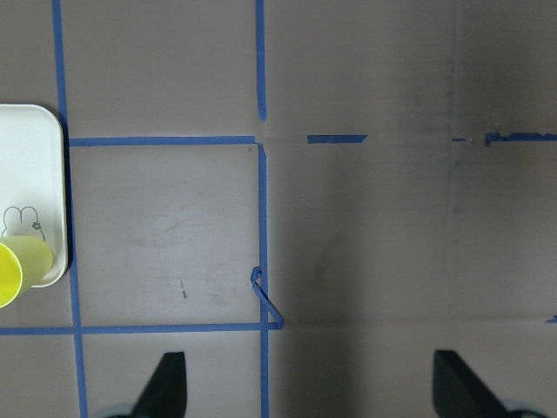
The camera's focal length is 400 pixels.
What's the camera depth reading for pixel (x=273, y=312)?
Looks like 517 millimetres.
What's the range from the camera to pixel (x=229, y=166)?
Roughly 499 millimetres from the viewpoint.
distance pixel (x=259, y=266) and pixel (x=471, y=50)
Roughly 373 millimetres in a straight line.
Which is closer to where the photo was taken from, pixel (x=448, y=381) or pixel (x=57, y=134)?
I'd say pixel (x=448, y=381).
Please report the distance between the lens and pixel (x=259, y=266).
Approximately 514 millimetres.
